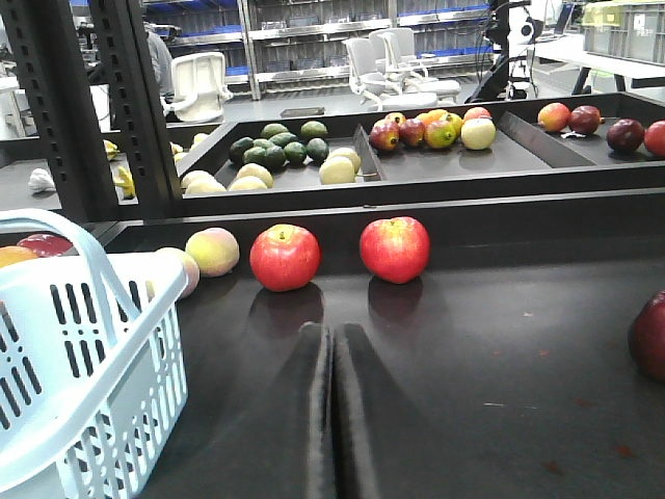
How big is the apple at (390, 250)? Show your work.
True size ≈ 9.5 cm
Endpoints: (361, 250), (429, 250)
Size in pixels = 429 − 361 = 68 px
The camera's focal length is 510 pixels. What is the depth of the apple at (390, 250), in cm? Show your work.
Depth = focal length × true size ÷ size in pixels = 510 × 9.5 ÷ 68 = 71.2 cm
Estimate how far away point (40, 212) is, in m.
0.340
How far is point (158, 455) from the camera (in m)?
0.455
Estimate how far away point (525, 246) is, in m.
0.804
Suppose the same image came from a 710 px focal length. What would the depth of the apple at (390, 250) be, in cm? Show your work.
Depth = focal length × true size ÷ size in pixels = 710 × 9.5 ÷ 68 = 99.2 cm
